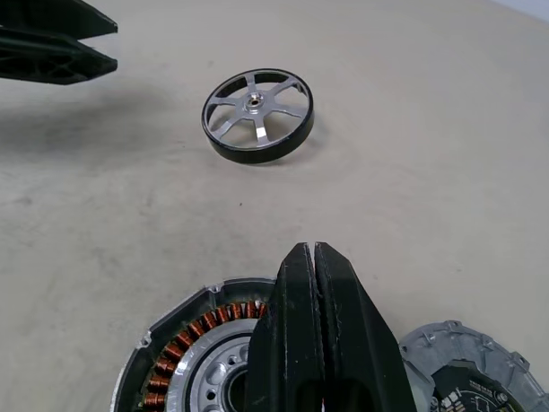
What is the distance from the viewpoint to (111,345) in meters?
0.14

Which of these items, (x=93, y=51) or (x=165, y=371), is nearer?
(x=165, y=371)

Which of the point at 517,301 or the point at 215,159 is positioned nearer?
the point at 517,301

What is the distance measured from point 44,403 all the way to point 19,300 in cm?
5.1

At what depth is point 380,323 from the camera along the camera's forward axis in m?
0.07

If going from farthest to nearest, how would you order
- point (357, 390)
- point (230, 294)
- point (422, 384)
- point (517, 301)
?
point (517, 301), point (230, 294), point (422, 384), point (357, 390)

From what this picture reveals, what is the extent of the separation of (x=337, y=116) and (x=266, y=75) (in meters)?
0.07

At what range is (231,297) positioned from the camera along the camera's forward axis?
0.466ft

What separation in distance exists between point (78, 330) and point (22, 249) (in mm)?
60

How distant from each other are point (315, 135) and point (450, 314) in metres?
0.15

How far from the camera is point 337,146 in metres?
0.26

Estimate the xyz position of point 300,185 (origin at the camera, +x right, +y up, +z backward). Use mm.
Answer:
(16, 13, -224)

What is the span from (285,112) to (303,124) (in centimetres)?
1.6

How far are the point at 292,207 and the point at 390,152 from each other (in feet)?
0.30

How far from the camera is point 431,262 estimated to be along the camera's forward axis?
0.608 feet

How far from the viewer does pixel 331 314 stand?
7.0 cm

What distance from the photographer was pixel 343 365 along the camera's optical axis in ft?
0.20

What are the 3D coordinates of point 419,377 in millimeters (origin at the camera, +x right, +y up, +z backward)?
(49, -59, -121)

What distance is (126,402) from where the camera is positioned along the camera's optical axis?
11.2 cm

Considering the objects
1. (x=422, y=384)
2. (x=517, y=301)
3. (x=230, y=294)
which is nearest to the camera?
(x=422, y=384)

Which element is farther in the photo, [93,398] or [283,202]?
[283,202]

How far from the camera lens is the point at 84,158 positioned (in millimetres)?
230

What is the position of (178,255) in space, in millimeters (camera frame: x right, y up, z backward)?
(-49, -25, -180)
